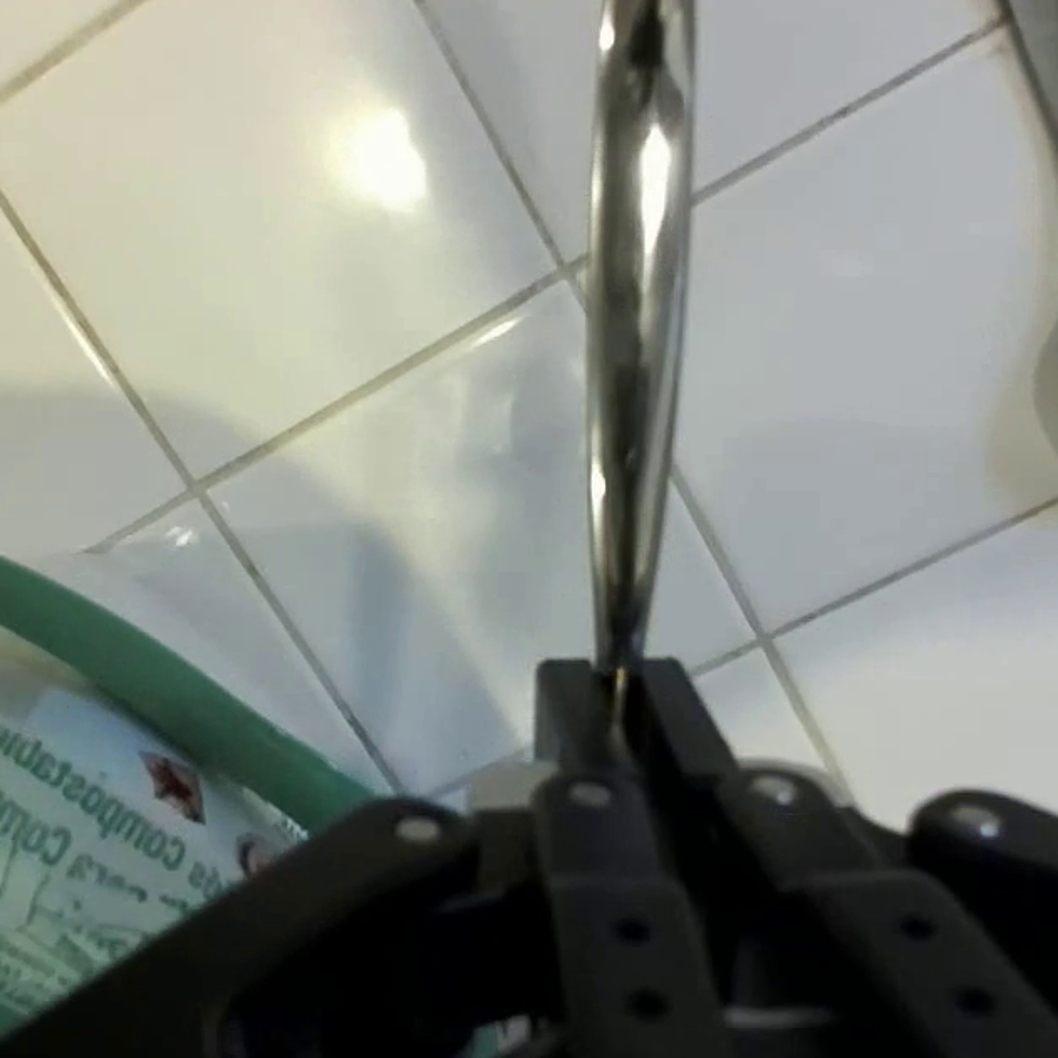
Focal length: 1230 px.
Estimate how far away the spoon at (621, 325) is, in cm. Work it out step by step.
True size ≈ 1.2 cm
Edge pixels: (587, 324), (683, 328)
Apparent size = √((683 - 587)² + (328 - 324)²) = 96 px
Depth = focal length × true size / apparent size = 1230 × 1.2 / 96 = 15.4 cm
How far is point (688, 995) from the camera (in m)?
0.090
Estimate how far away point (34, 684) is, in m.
0.248
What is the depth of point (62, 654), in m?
0.250
